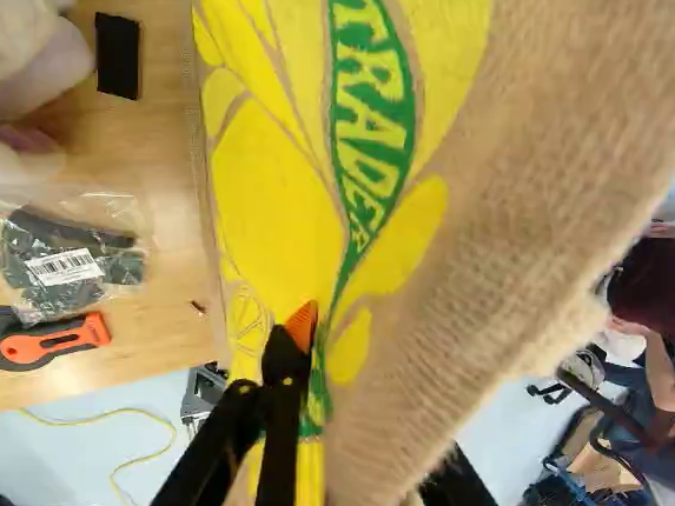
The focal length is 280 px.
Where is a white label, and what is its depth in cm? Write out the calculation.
Position in the image: (74, 265)
Opposite edges: (36, 274), (94, 261)
Apparent span = sqrt((94 - 36)^2 + (274 - 261)^2) = 59 px
Actual span ≈ 5.4 cm
Depth = focal length * actual span / apparent span = 280 * 5.4 / 59 = 25.6 cm
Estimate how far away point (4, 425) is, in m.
1.088
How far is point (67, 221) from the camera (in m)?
0.267
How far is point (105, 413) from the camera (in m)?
1.183
